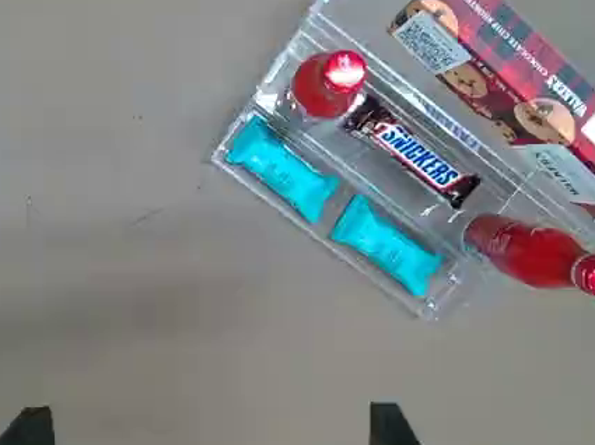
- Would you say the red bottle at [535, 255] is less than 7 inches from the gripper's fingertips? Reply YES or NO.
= NO.
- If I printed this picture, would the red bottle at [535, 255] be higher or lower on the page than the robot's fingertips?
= Higher.
